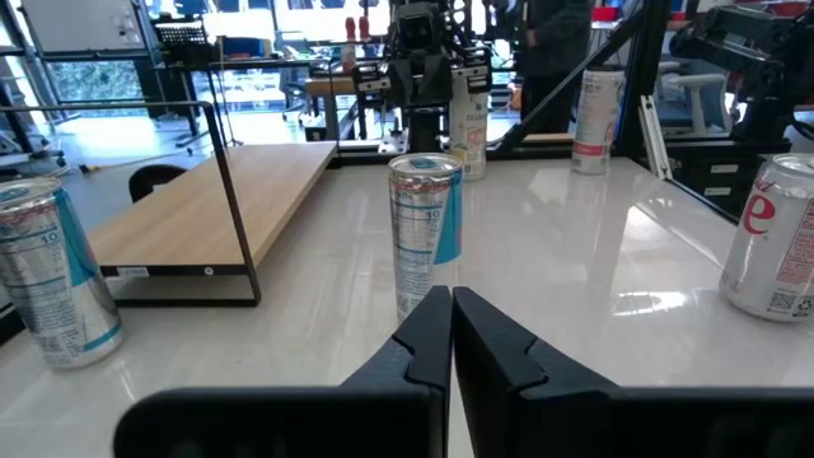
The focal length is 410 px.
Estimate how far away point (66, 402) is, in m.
0.284
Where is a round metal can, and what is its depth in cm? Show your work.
Pixel: (767, 277)
Endpoints: (766, 163), (766, 317)
Size in the image = 317 - 163 = 154 px
Real size: about 12.8 cm
Distance from the camera = focal length * real size / size in the image = 410 * 12.8 / 154 = 34.1 cm
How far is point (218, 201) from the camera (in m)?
0.486
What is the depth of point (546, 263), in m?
0.441
